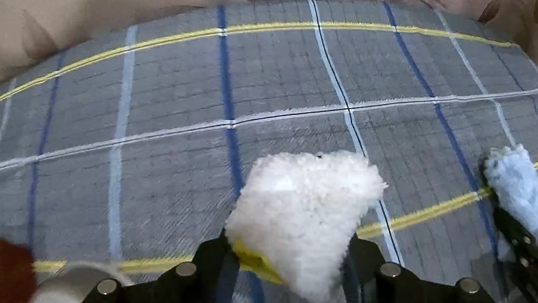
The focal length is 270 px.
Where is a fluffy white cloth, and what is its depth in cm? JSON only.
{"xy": [300, 207], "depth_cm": 9.0}
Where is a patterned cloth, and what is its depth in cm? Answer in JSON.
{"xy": [120, 151], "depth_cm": 20.1}
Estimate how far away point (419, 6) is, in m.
0.33
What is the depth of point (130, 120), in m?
0.21
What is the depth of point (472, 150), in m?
0.23
